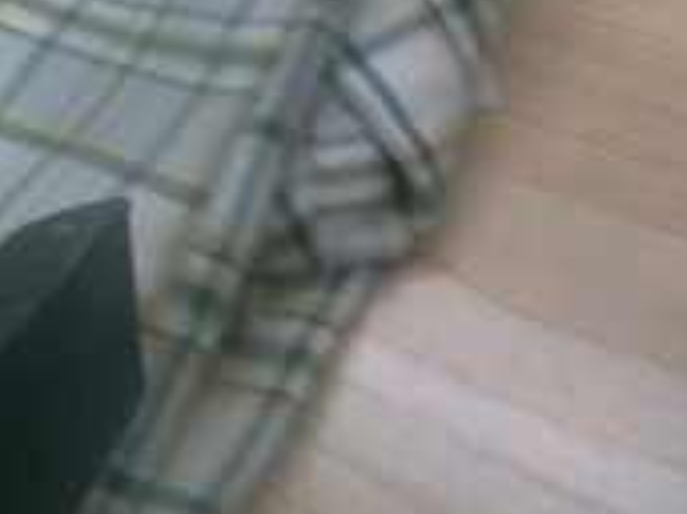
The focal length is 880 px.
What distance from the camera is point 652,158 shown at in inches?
4.86

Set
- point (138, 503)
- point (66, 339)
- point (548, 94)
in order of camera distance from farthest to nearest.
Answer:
1. point (548, 94)
2. point (138, 503)
3. point (66, 339)

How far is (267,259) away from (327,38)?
3.0 cm

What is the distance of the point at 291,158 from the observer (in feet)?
0.368

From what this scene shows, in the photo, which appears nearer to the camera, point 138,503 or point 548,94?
point 138,503

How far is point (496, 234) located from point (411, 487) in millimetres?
37

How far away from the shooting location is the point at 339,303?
116 millimetres

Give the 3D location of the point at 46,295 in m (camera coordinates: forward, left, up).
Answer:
(0.073, 0.024, -0.003)

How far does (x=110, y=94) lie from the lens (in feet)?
0.417

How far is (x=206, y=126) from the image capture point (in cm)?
11.7

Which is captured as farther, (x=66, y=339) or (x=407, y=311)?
(x=407, y=311)

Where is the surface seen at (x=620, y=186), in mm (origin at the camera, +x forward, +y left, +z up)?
(122, -40, 10)

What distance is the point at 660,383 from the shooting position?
0.108 m

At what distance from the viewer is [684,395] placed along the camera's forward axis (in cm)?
10.6

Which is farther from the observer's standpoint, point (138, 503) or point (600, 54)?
point (600, 54)

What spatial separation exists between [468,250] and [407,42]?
0.030m

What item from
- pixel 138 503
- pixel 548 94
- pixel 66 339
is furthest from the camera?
pixel 548 94

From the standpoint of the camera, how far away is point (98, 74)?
130 millimetres

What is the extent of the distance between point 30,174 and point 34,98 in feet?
0.045

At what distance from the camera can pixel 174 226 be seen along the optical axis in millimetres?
114

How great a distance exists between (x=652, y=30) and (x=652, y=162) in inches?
1.02

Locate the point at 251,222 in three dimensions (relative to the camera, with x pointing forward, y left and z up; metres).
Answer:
(0.110, 0.011, 0.004)
